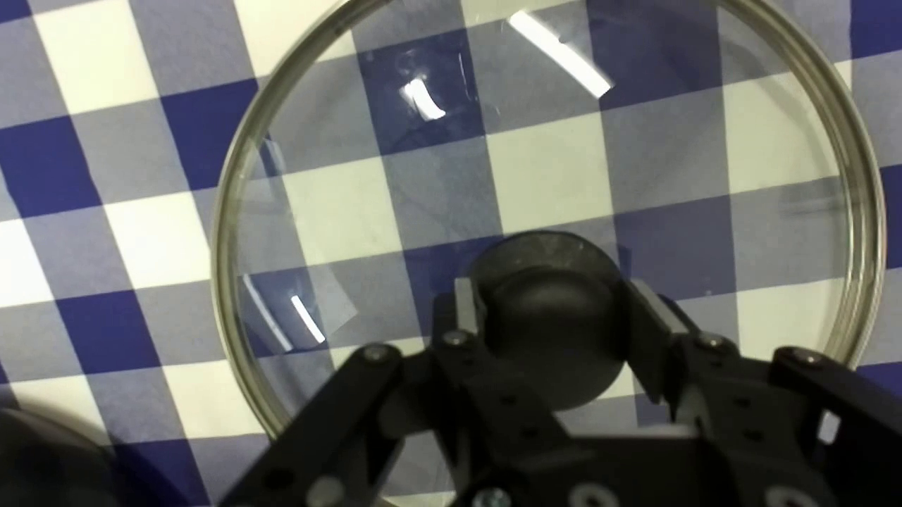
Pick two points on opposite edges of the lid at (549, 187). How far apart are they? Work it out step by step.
Real size ~ 24.7 cm
Opposite edges: (215, 229), (869, 148)
Apparent size = sqrt((869 - 215)**2 + (229 - 148)**2) = 659 px
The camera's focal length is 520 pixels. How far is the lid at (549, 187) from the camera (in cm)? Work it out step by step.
Distance from the camera = focal length * real size / apparent size = 520 * 24.7 / 659 = 19.5 cm
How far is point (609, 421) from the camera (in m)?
0.225
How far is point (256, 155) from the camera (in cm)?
21.5
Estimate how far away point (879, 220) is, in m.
0.184
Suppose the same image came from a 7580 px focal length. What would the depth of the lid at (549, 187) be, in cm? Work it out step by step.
Distance from the camera = focal length * real size / apparent size = 7580 * 24.7 / 659 = 284.1 cm
